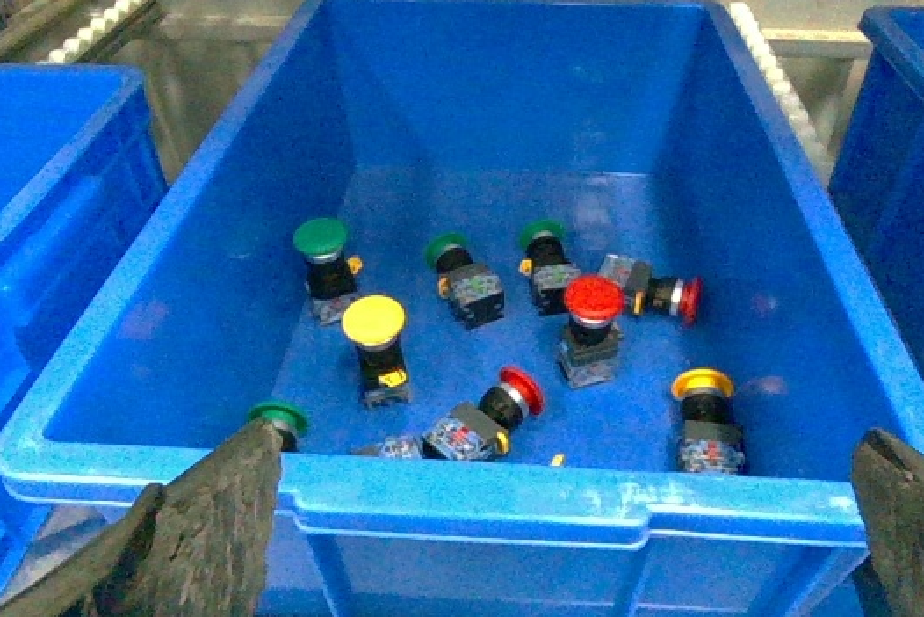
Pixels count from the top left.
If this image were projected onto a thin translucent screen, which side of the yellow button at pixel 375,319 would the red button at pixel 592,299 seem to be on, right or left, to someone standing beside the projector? right
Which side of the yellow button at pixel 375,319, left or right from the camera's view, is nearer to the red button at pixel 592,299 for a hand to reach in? right
